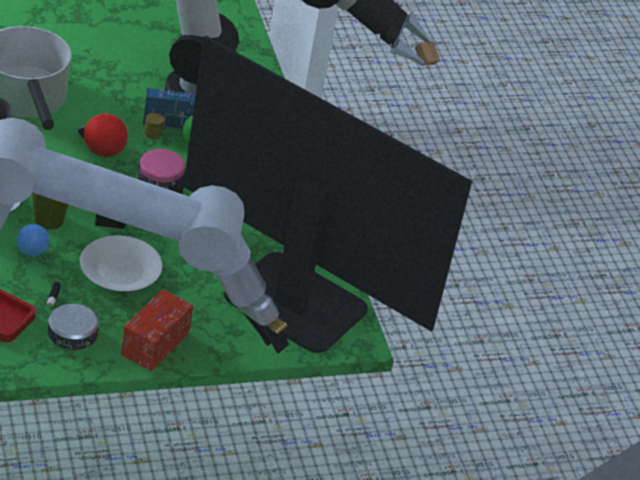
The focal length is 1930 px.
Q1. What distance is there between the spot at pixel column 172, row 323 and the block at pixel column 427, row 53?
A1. 2.4 feet

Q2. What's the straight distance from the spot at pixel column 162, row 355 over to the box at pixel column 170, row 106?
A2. 2.1 feet

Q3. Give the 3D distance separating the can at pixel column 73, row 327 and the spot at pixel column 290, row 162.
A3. 1.5 feet

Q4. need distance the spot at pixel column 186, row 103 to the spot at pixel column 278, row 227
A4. 1.5 feet

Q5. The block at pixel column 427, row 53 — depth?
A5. 11.7 feet

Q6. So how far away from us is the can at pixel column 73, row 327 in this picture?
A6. 10.6 feet

